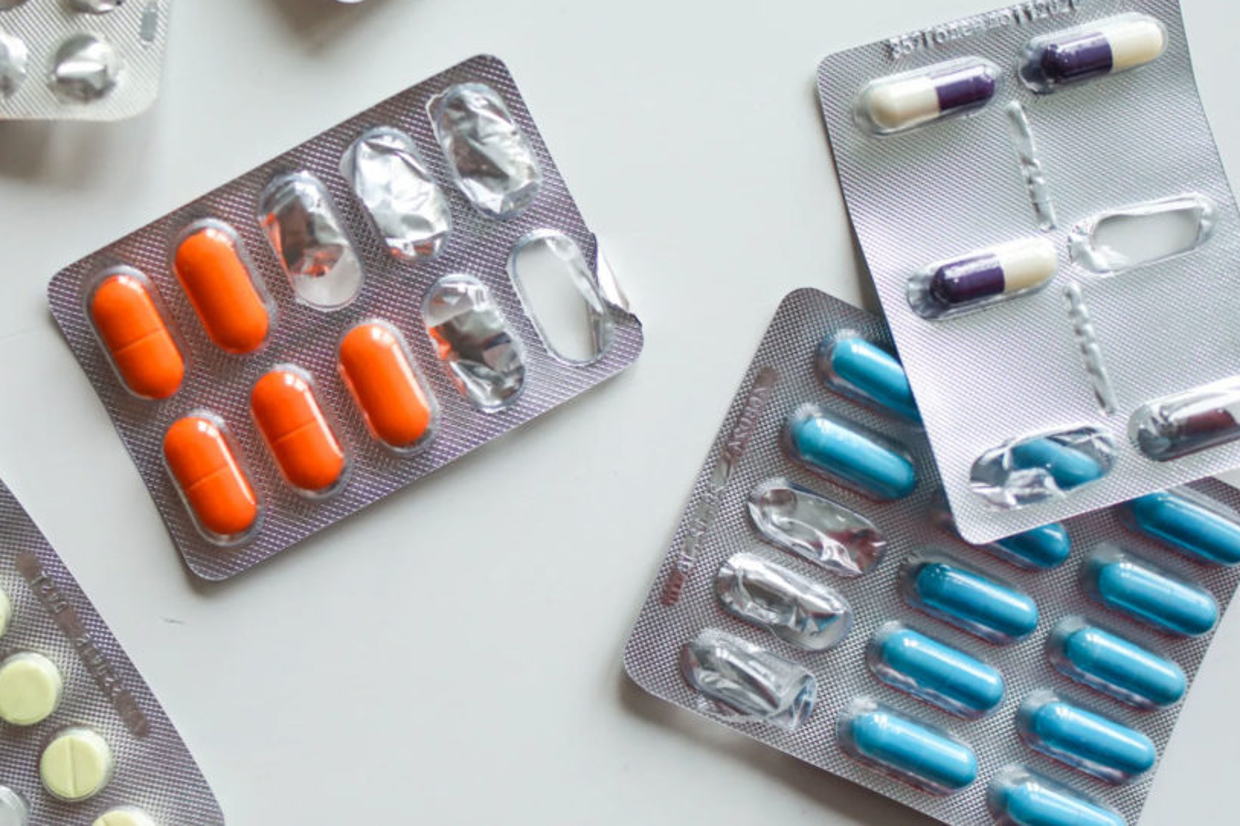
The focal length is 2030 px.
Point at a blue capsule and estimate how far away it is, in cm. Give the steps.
Location: (934, 672)
Endpoints: (871, 642), (1001, 701)
Apparent size = √((1001 - 871)² + (701 - 642)²) = 143 px
Actual size ≈ 2.1 cm
Depth = focal length × actual size / apparent size = 2030 × 2.1 / 143 = 29.8 cm
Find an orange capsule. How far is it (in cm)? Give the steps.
Location: (221, 290)
Endpoints: (192, 232), (252, 351)
Apparent size = √((252 - 192)² + (351 - 232)²) = 133 px
Actual size ≈ 1.8 cm
Depth = focal length × actual size / apparent size = 2030 × 1.8 / 133 = 27.5 cm
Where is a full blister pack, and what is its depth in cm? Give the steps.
Location: (348, 319)
Endpoints: (122, 436), (572, 201)
Apparent size = √((572 - 122)² + (436 - 201)²) = 508 px
Actual size ≈ 7.2 cm
Depth = focal length × actual size / apparent size = 2030 × 7.2 / 508 = 28.8 cm
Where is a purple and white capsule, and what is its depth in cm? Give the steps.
Location: (983, 278)
Endpoints: (909, 299), (1056, 255)
Apparent size = √((1056 - 909)² + (299 - 255)²) = 153 px
Actual size ≈ 2.1 cm
Depth = focal length × actual size / apparent size = 2030 × 2.1 / 153 = 27.9 cm
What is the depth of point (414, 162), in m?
0.287
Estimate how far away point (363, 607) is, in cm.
29.3
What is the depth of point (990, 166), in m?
0.289
